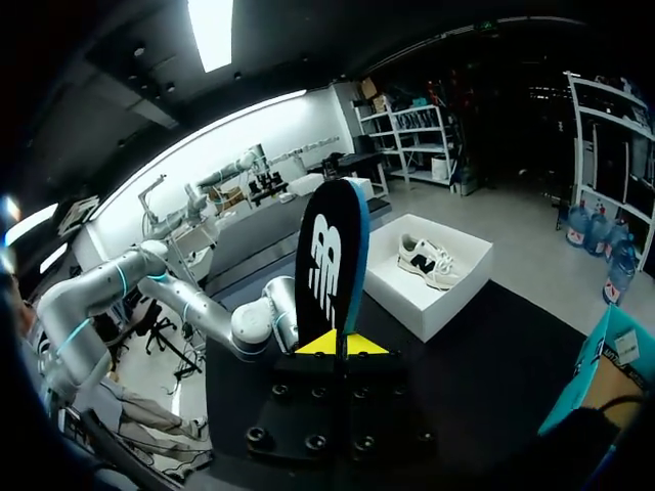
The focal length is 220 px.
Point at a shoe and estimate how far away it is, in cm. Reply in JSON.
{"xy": [422, 258], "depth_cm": 65.8}
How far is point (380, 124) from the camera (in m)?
4.128
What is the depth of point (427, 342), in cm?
48.8
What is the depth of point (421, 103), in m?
2.547
